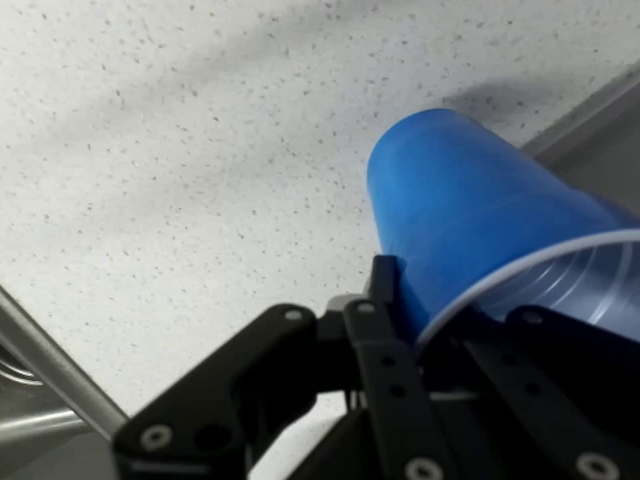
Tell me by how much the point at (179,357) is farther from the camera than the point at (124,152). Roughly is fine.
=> approximately 4 inches
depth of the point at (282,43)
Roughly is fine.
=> approximately 9 inches
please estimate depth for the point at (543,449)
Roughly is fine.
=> approximately 3 inches
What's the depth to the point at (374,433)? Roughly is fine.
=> approximately 3 inches
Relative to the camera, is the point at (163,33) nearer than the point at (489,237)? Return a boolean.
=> false
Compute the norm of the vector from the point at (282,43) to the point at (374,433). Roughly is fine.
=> approximately 8 inches
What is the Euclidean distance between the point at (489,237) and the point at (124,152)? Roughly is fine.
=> approximately 9 inches
